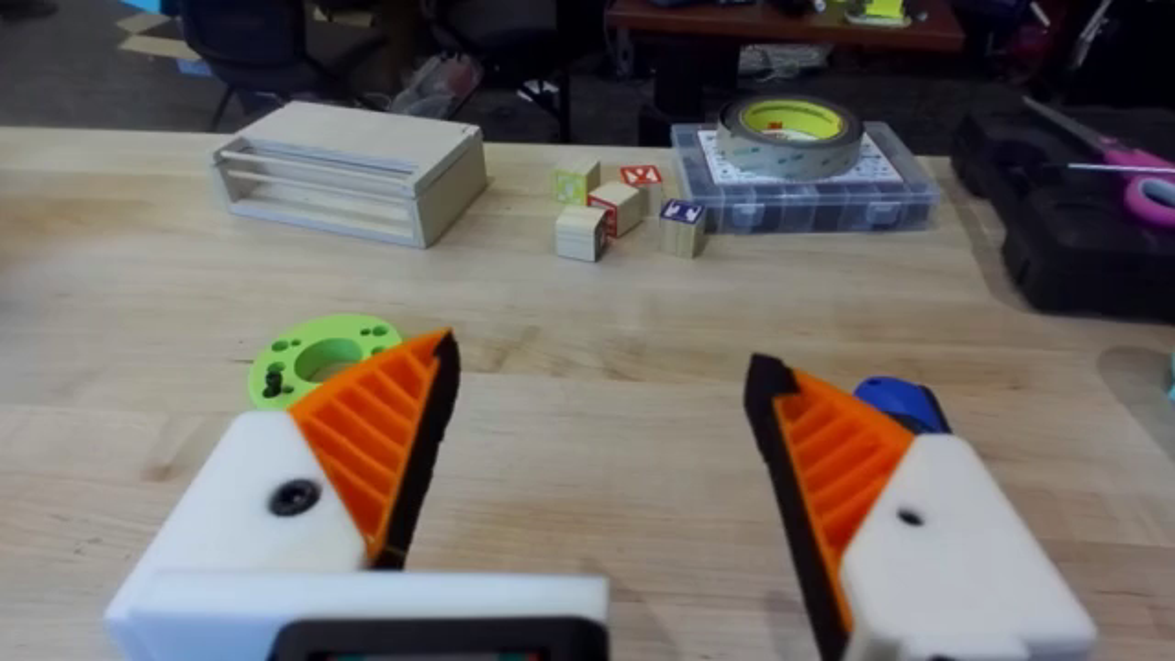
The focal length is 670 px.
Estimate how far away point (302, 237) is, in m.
0.52
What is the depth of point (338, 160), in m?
0.52
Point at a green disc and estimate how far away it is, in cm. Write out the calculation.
Pixel: (327, 342)
Edge pixels: (248, 390), (376, 317)
Size in pixels = sqrt((376 - 248)**2 + (390 - 317)**2) = 147 px
True size ~ 8.1 cm
Depth = focal length * true size / size in pixels = 670 * 8.1 / 147 = 36.9 cm
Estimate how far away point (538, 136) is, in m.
2.66
